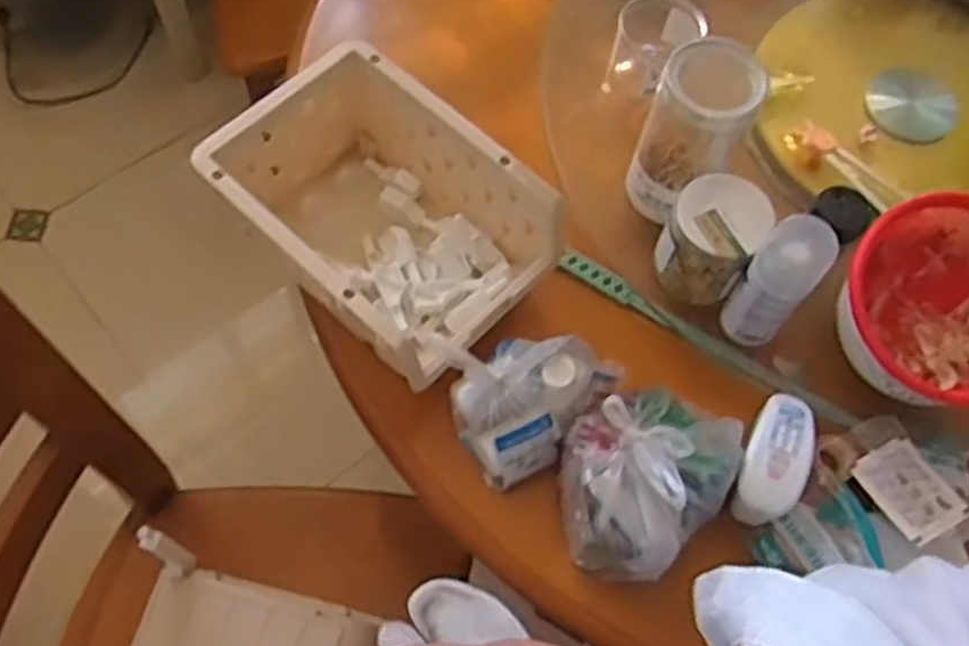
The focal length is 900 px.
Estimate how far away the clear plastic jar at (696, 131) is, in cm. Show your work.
Edge pixels: (735, 41), (646, 220)
Physical size ≈ 17.5 cm
Size in the image = √((735 - 646)² + (220 - 41)²) = 200 px
Distance from the camera = focal length × physical size / size in the image = 900 × 17.5 / 200 = 78.8 cm
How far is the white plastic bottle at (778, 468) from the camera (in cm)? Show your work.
Edge pixels: (790, 394), (756, 527)
Physical size ≈ 11.2 cm
Size in the image = √((790 - 756)² + (527 - 394)²) = 137 px
Distance from the camera = focal length × physical size / size in the image = 900 × 11.2 / 137 = 73.6 cm
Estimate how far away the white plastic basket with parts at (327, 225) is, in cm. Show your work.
Edge pixels: (268, 93), (508, 312)
Physical size ≈ 29.2 cm
Size in the image = √((508 - 268)² + (312 - 93)²) = 325 px
Distance from the camera = focal length × physical size / size in the image = 900 × 29.2 / 325 = 80.9 cm
